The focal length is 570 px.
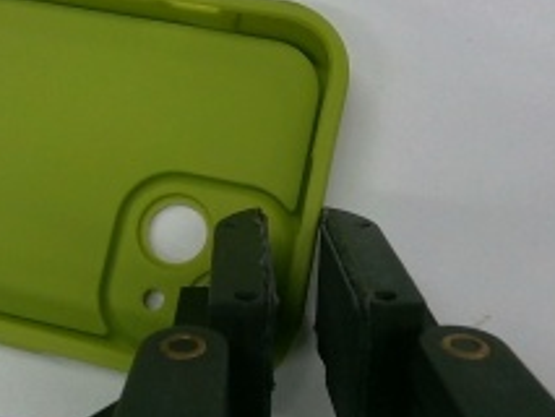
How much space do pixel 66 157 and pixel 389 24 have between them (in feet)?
0.247

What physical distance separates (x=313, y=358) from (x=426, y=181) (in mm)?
43

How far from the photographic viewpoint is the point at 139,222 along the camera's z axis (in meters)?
0.116

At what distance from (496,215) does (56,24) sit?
10.3 cm

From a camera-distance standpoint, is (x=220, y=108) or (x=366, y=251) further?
(x=220, y=108)

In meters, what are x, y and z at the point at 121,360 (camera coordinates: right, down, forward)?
(-0.029, 0.028, 0.101)

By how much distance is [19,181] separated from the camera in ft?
0.378

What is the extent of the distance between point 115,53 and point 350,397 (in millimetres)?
88

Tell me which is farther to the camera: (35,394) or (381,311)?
(35,394)

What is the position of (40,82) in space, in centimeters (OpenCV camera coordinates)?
(-5.2, -2.8, 12.2)

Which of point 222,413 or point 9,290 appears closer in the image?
point 222,413

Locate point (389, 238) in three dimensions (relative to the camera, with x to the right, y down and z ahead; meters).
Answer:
(0.023, 0.006, 0.117)

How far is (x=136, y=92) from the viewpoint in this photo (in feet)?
0.397

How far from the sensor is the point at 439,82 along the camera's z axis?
4.84 inches

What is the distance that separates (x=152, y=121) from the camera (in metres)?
0.120

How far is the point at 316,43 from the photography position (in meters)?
0.106

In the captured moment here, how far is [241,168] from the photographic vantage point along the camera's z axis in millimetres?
112

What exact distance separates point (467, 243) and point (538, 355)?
2.5 centimetres

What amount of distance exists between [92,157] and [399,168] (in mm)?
65

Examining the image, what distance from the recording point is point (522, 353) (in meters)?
0.112

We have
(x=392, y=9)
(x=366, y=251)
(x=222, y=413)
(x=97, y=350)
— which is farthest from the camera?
(x=392, y=9)

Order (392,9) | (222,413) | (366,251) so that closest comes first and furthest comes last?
(222,413), (366,251), (392,9)

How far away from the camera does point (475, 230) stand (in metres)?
0.117
